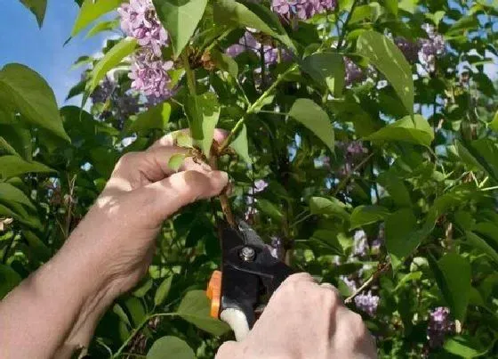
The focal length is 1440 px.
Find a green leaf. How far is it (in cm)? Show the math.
Position in the image: (389, 64)
Endpoints: (365, 31), (413, 112)
Span in pixels = sqrt((413 - 365)^2 + (112 - 31)^2) = 94 px
Real span ≈ 8.5 cm
Depth = focal length * real span / span in pixels = 1440 * 8.5 / 94 = 130.2 cm
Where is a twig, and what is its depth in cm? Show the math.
Position in the image: (254, 108)
Endpoints: (218, 152), (296, 64)
Span in pixels = sqrt((296 - 218)^2 + (152 - 64)^2) = 118 px
Real span ≈ 11.1 cm
Depth = focal length * real span / span in pixels = 1440 * 11.1 / 118 = 135.5 cm
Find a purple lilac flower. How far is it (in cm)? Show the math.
Position in the image: (256, 49)
Endpoints: (228, 47), (289, 57)
Span in pixels = sqrt((289 - 228)^2 + (57 - 47)^2) = 62 px
Real span ≈ 7.6 cm
Depth = focal length * real span / span in pixels = 1440 * 7.6 / 62 = 176.5 cm
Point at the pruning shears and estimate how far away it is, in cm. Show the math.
Position in the image: (244, 278)
Endpoints: (236, 339), (248, 224)
Span in pixels = sqrt((248 - 236)^2 + (339 - 224)^2) = 116 px
Real span ≈ 10.6 cm
Depth = focal length * real span / span in pixels = 1440 * 10.6 / 116 = 131.6 cm
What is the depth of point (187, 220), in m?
1.800
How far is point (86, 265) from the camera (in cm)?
137.8
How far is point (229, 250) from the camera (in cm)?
133.6
